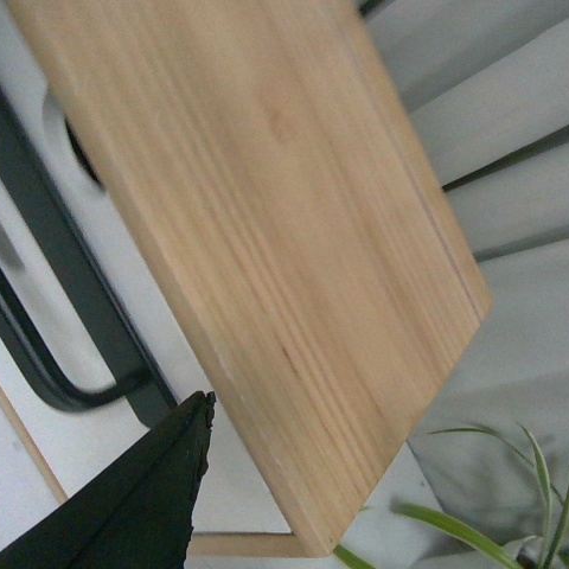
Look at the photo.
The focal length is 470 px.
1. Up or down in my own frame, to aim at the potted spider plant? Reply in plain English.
In the camera picture, the vertical way to aim at the potted spider plant is down.
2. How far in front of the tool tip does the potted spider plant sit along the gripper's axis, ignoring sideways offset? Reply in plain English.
Along where the gripper points, the separation between its tips and the potted spider plant is 18.1 centimeters.
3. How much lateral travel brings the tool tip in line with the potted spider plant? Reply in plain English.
Measured left/right from the fingertips, the potted spider plant sits 18.2 centimeters to the right.
